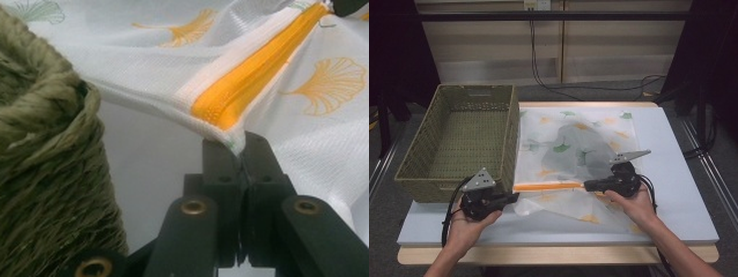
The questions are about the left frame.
**Looking at this photo, what's the depth of the spot at (293,257)?**
around 6.3 centimetres

**Which lies at a shorter distance from the camera: the spot at (260,59) or the spot at (68,181)?**
the spot at (68,181)

**What is the distance between the spot at (170,172) and the spot at (68,181), measured point to point?**
around 12.4 centimetres

